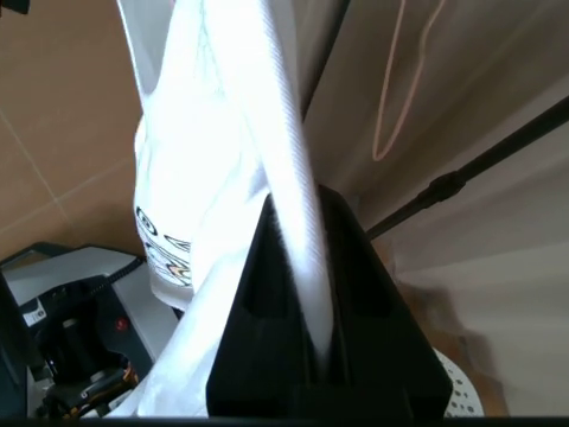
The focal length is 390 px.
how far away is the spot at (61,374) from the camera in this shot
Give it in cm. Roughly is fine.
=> Its depth is about 94 centimetres.
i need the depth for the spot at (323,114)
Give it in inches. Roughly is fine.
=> Looks like 48 inches.
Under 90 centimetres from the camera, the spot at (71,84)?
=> No.
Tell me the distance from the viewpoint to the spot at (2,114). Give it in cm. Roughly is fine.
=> Somewhere near 127 centimetres.
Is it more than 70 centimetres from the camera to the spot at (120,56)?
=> Yes.
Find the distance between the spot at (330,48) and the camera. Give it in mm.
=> 960 millimetres or so.
